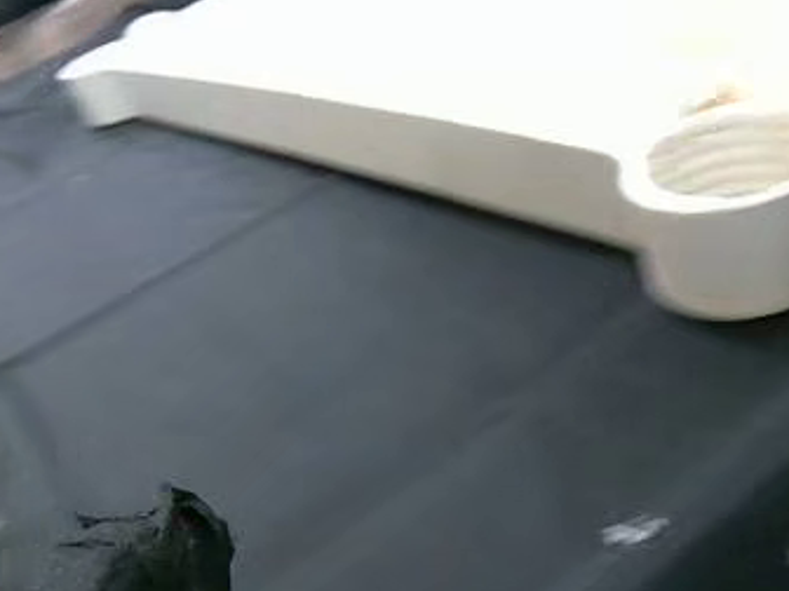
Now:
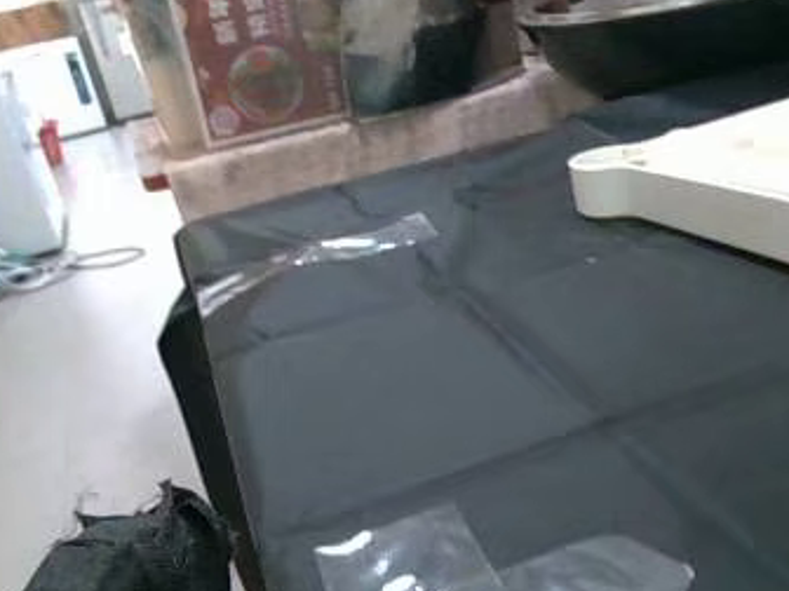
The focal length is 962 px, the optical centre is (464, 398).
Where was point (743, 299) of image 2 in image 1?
[192, 193]
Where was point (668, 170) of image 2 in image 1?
[142, 66]
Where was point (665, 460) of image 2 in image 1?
[34, 401]
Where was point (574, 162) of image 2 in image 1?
[66, 72]
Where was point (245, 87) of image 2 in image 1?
out of view
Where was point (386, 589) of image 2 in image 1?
out of view
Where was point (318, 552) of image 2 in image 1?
out of view
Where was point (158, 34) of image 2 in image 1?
out of view
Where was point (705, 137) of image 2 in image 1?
[192, 15]
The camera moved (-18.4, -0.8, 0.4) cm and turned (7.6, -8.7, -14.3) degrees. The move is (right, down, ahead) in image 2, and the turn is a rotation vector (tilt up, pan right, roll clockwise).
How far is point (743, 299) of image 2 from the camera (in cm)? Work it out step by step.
In image 1: (192, 193)
Lens distortion: small
Corrected for the turn = (192, 193) rotated by (-7.6, 8.7, 14.3) degrees = (387, 286)
Parallax in x = 387 - 743 = -356 px
Pixels from centre = 387 - 464 = -77 px
Depth = (focal length * move right - pixels from centre * move ahead) / parallax = (962 * (-18.4) - (-77) * 0.4) / (-356) = (-17700.8 - (-30.8)) / (-356) = -17670 / (-356) = 49.6 cm
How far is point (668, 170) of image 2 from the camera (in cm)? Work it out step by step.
In image 1: (142, 66)
Lens distortion: small
Corrected for the turn = (142, 66) rotated by (-7.6, 8.7, 14.3) degrees = (375, 164)
Parallax in x = 375 - 668 = -293 px
Pixels from centre = 375 - 464 = -89 px
Depth = (focal length * move right - pixels from centre * move ahead) / parallax = (962 * (-18.4) - (-89) * 0.4) / (-293) = (-17700.8 - (-35.6)) / (-293) = -17665.2 / (-293) = 60.3 cm
